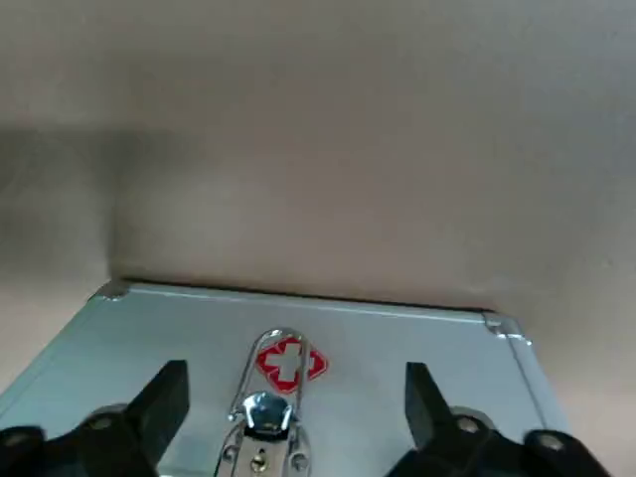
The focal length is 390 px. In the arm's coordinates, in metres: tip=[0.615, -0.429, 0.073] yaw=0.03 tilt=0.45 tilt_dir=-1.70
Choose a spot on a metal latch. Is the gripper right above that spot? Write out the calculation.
Metal latch: pixel (268, 444)
Spot straight below the gripper: (299, 368)
Offset right in the image ~ -0.007 m
Offset up in the image ~ -0.009 m
Image right, in the arm's axes = (cos(yaw), sin(yaw)) = (cos(0.03), sin(0.03)) = (1.000, 0.030)
Image up, in the arm's axes = (-sin(yaw), cos(yaw)) = (-0.030, 1.000)
Move = offset right * image right + offset up * image up = -0.007 * (1.000, 0.030) + (-0.009) * (-0.030, 1.000) = (-0.007, -0.009) m
Target = tip + move = (0.615, -0.429) + (-0.007, -0.009) = (0.608, -0.438) m
Distance to move = sqrt((-0.007)**2 + (-0.009)**2) = 0.011 m
Lined up (within 0.02 m)? 0.011 < 0.02, so yes
